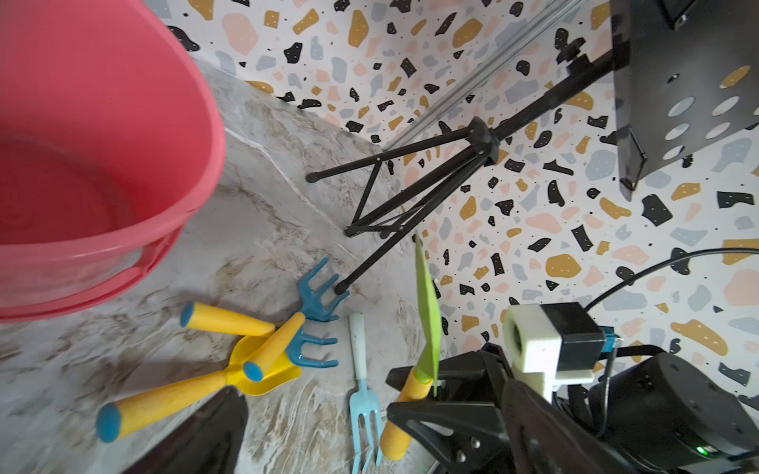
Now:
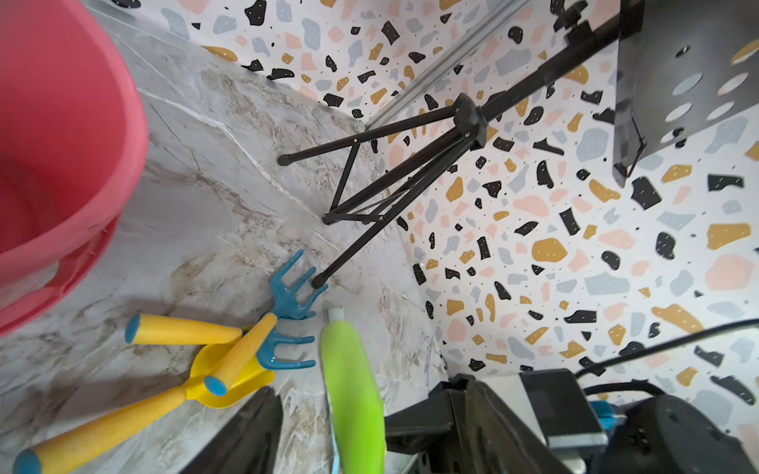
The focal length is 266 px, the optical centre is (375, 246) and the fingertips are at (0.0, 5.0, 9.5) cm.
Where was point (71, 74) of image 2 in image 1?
[170, 100]
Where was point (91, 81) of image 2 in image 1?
[185, 106]
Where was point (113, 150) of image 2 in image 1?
[199, 158]
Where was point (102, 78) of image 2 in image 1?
[195, 104]
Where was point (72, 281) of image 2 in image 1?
[152, 265]
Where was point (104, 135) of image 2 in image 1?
[190, 147]
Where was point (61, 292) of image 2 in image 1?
[145, 272]
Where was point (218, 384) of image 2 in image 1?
[256, 370]
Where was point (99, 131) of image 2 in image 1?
[186, 144]
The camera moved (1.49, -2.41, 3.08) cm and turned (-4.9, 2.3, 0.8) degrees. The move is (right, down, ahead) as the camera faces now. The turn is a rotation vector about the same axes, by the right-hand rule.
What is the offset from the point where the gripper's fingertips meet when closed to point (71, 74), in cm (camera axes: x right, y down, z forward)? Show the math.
Same point in image 1: (170, 100)
Lens distortion: small
Corrected for the turn = (170, 100) rotated by (4.9, -2.3, -0.8) degrees = (138, 66)
Parallax in x = 138 - 71 = 67 px
Pixels from centre = 138 - 375 = -237 px
Depth = (focal length * move right - pixels from centre * move ahead) / parallax = (266 * 1.49 - (-237) * 3.08) / 67 = (396.34 - (-729.96)) / 67 = 1126.3 / 67 = 16.8 cm
Right of the camera: about -19.2 cm
Down from the camera: about -10.2 cm
Offset = (right, down, depth) - fingertips = (-19.2, -10.2, 16.8) - (0.0, 5.0, 9.5) = (-19.2, -15.2, 7.3) cm
Between the fingers? no
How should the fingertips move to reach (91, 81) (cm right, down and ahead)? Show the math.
Same point in image 1: (185, 106)
Lens distortion: small
Corrected for the turn = (185, 106) rotated by (4.9, -2.3, -0.8) degrees = (156, 73)
Parallax in x = 156 - 91 = 65 px
Pixels from centre = 156 - 375 = -219 px
Depth = (focal length * move right - pixels from centre * move ahead) / parallax = (266 * 1.49 - (-219) * 3.08) / 65 = (396.34 - (-674.52)) / 65 = 1070.86 / 65 = 16.5 cm
Right of the camera: about -17.6 cm
Down from the camera: about -9.6 cm
Offset = (right, down, depth) - fingertips = (-17.6, -9.6, 16.5) - (0.0, 5.0, 9.5) = (-17.6, -14.6, 7.0) cm
Between the fingers? no
